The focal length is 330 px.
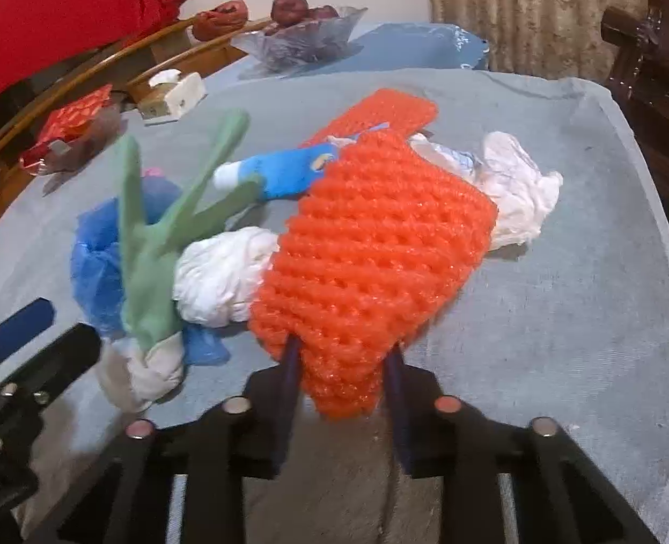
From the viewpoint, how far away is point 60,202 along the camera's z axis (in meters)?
0.402

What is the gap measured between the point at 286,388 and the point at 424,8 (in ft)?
8.625

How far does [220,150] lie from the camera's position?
0.144m

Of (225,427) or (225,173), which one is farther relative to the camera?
(225,173)

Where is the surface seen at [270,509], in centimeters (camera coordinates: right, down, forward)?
(-2.5, 9.4, 10.3)

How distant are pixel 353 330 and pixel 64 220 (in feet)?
1.529

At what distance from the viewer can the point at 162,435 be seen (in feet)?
0.219

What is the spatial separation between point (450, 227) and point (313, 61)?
54.8 centimetres

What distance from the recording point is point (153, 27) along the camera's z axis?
0.821m

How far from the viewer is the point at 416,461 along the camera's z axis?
2.49 inches

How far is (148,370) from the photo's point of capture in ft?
0.437

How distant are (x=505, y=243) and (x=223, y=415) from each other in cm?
14.8

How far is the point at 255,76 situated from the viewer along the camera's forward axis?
0.560 metres

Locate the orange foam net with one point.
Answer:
[373,258]

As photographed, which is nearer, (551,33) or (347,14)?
(347,14)

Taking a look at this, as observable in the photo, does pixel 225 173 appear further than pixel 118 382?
Yes

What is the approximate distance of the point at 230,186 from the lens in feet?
0.771

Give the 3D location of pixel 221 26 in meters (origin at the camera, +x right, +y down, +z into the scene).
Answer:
(-0.471, -0.994, 1.010)
